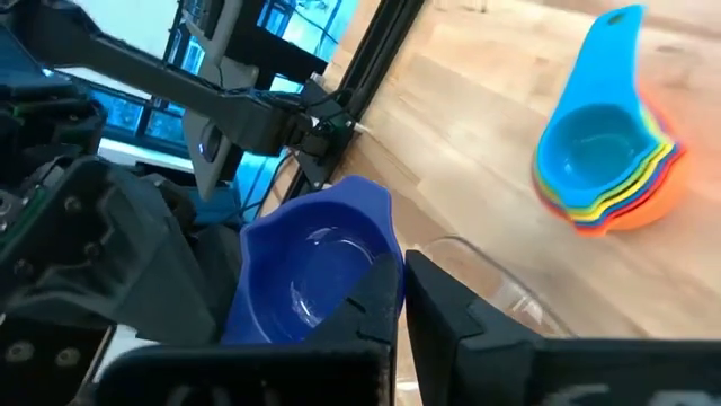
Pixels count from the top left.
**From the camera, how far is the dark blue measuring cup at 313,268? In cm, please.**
~12.4 cm

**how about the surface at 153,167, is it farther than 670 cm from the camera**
no

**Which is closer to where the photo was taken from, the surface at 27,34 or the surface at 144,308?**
the surface at 144,308

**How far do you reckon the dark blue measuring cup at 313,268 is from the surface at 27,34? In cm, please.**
~47.6 cm

